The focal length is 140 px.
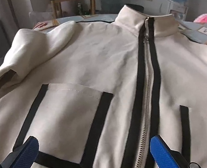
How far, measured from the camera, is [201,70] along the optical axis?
23.9cm

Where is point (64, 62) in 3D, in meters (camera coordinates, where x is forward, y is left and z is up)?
(0.247, 0.071, 0.040)

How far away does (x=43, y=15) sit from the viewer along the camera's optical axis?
126.5cm

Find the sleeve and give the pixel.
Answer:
[16, 64]

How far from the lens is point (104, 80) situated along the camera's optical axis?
0.22 metres

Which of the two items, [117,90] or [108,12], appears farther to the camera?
[108,12]

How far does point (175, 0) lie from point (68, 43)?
62.49 inches

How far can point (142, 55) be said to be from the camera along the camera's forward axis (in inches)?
10.32

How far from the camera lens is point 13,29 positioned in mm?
1073

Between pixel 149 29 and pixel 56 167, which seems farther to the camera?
pixel 149 29

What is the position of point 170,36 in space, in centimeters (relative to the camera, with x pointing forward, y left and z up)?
(32.5, -18.0, 12.9)

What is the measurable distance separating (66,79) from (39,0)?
59.94 inches

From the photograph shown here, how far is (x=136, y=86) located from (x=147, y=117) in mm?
56

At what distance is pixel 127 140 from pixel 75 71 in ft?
0.45

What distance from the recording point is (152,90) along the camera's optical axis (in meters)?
0.21

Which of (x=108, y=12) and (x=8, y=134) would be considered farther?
(x=108, y=12)

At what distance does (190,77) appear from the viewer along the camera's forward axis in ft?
0.75

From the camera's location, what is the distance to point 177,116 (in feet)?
0.57

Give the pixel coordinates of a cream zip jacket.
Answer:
(113, 77)
